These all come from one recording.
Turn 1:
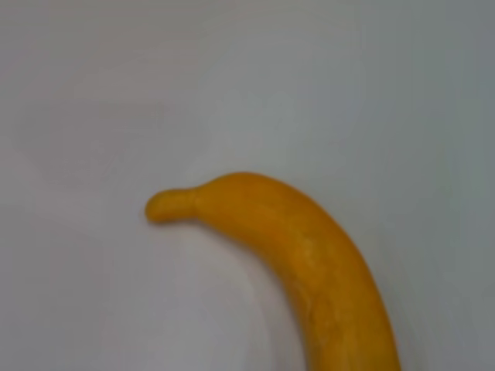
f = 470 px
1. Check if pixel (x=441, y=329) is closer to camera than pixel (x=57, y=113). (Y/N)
Y
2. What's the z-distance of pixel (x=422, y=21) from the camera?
33.7 cm
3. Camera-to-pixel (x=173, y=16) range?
33.6 cm
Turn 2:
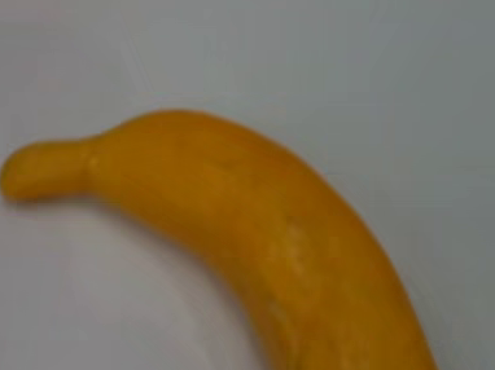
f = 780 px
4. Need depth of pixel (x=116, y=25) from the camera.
30.4 cm
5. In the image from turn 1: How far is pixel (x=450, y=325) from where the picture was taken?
27.0 cm
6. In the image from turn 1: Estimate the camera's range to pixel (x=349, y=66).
32.4 cm
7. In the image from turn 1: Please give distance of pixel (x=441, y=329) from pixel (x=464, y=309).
1.9 cm
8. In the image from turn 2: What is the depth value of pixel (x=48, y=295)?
27.4 cm
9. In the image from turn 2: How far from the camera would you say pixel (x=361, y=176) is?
28.9 cm
